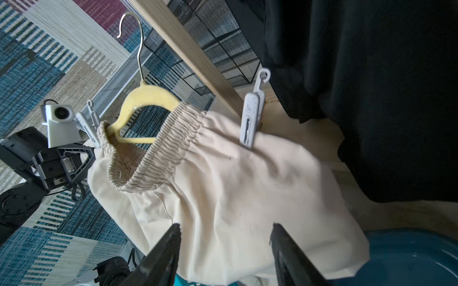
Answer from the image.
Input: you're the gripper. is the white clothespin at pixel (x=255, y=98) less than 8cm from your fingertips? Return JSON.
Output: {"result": false}
